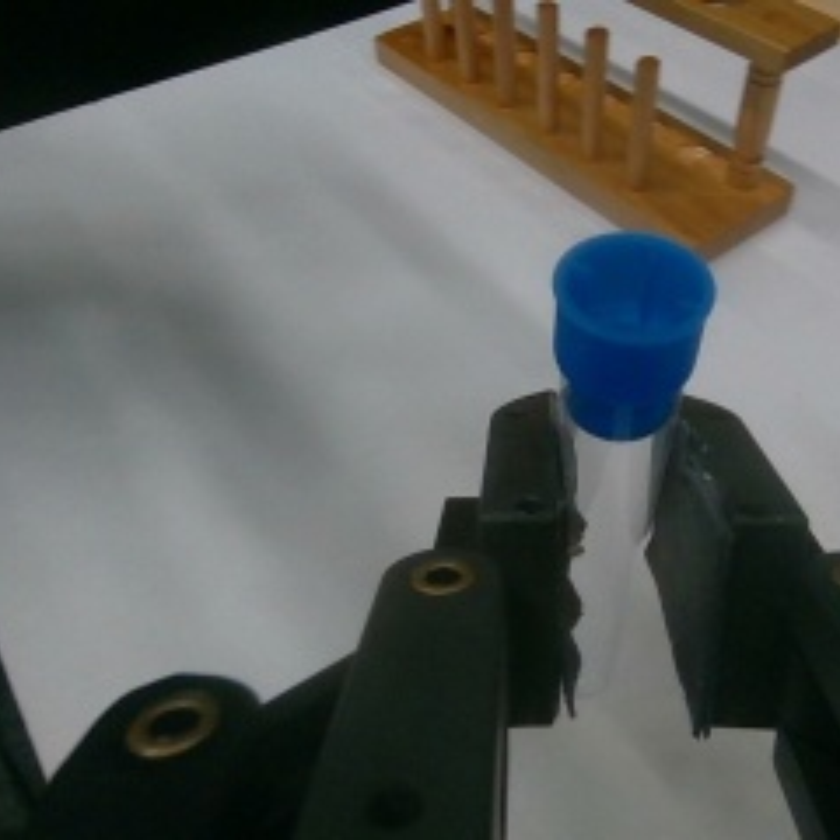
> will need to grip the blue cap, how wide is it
12 mm
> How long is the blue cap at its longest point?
19 mm
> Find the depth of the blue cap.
64 mm
